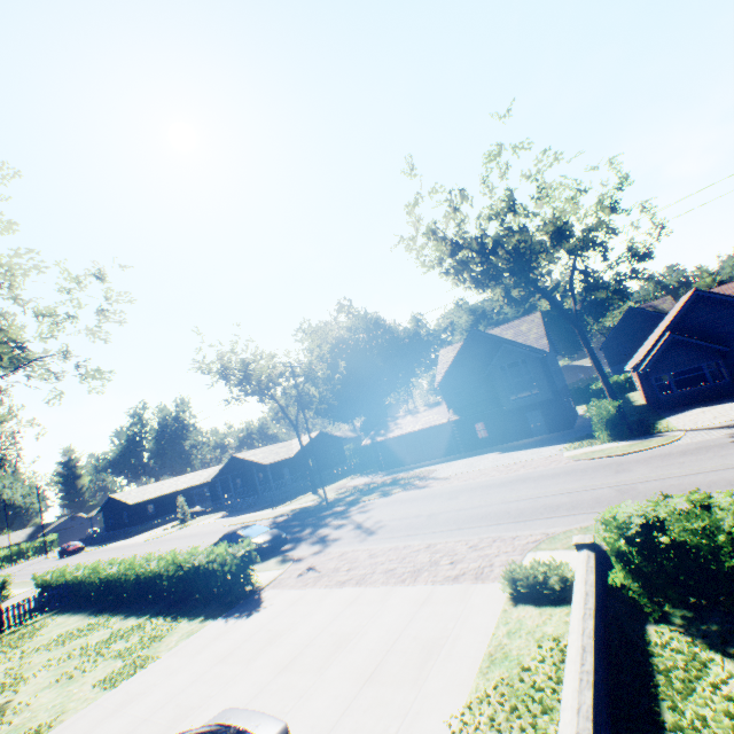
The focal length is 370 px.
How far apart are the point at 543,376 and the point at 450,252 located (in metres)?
13.9

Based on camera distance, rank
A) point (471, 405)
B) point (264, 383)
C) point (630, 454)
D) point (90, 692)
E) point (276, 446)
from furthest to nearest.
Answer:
point (276, 446) > point (264, 383) > point (471, 405) > point (630, 454) > point (90, 692)

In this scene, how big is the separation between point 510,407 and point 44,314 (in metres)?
34.4

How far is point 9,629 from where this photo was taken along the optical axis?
1991cm

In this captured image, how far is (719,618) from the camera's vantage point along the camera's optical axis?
20.7ft

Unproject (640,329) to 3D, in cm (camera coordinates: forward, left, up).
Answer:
(5372, -4004, 546)

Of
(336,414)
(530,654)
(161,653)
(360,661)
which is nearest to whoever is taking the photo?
(530,654)

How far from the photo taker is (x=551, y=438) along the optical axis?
29609 mm

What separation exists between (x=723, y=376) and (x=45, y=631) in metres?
43.7

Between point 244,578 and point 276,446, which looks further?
point 276,446

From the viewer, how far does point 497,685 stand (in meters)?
6.29

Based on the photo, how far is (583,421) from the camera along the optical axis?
33656mm

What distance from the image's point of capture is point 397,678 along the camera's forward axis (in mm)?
7203

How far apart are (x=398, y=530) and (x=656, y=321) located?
5556 centimetres

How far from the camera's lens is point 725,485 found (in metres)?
11.5

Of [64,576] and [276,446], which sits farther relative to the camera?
[276,446]

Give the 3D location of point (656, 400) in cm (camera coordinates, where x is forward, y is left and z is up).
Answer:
(2831, -2234, -261)

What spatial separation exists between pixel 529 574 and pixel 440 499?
12011 millimetres

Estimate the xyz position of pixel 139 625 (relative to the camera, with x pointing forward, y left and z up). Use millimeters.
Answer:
(14547, 9024, -10251)

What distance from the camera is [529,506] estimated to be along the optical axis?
1491 centimetres

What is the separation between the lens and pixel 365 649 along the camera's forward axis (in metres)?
8.47

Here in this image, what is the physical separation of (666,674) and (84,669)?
627 inches

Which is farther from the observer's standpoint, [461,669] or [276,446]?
[276,446]
